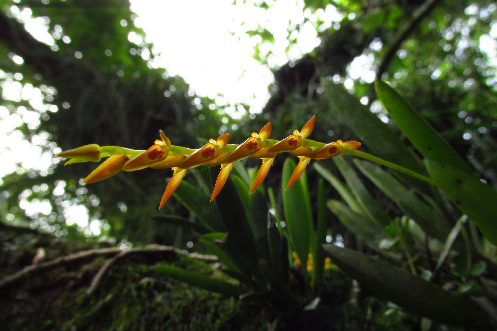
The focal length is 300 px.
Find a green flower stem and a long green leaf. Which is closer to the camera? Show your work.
Green flower stem: at (391, 165), depth ≈ 9.0 cm
Long green leaf: at (374, 131), depth ≈ 17.0 cm
Compare the depths: 9.0 < 17.0
Answer: green flower stem
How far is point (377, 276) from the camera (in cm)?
12.5
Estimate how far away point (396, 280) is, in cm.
12.5
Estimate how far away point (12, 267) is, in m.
0.246
